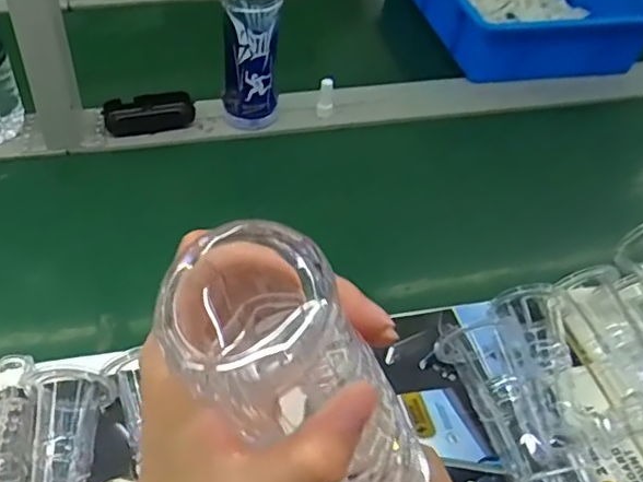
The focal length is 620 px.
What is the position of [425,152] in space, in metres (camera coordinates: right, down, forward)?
(0.152, -0.131, 0.945)

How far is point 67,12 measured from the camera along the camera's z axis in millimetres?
979

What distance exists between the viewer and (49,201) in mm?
834

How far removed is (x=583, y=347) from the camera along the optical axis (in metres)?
0.569

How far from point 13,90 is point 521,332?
0.617 meters

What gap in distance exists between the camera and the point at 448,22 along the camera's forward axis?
3.107ft

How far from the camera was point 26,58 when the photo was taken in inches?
24.53

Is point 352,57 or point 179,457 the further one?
point 352,57

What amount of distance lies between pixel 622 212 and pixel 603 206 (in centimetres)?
3.1

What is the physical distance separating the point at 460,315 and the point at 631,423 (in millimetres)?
157

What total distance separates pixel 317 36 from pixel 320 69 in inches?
2.79

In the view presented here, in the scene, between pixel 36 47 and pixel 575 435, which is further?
pixel 36 47

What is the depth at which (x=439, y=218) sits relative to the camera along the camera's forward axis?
40.48 inches

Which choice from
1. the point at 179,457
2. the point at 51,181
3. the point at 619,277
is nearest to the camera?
the point at 179,457

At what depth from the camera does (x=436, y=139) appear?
91.9 centimetres

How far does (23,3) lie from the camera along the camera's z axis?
0.579 m

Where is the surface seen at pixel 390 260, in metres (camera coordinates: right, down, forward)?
(0.120, 0.035, 1.124)

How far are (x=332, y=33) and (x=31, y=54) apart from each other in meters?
0.743

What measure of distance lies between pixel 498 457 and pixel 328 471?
14.26 inches

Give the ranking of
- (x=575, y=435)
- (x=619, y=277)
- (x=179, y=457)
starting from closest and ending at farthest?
(x=179, y=457) → (x=575, y=435) → (x=619, y=277)

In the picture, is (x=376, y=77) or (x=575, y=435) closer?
(x=575, y=435)

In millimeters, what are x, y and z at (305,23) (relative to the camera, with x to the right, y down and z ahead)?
(-35, -448, 1287)

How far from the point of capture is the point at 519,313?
0.546 metres
